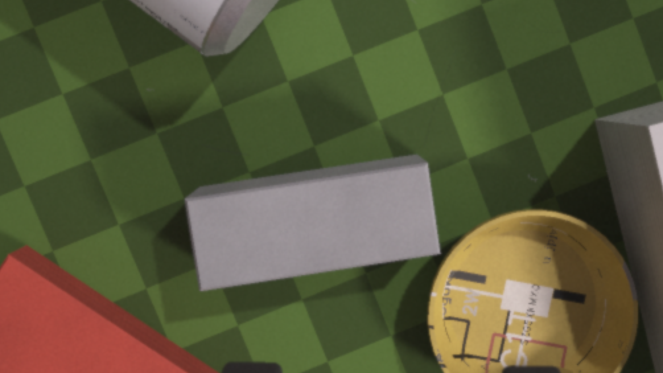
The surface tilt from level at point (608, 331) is 58°.
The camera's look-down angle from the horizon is 84°.
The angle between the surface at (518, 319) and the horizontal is 0°.
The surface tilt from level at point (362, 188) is 0°.
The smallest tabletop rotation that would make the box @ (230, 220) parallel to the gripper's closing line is 9°.
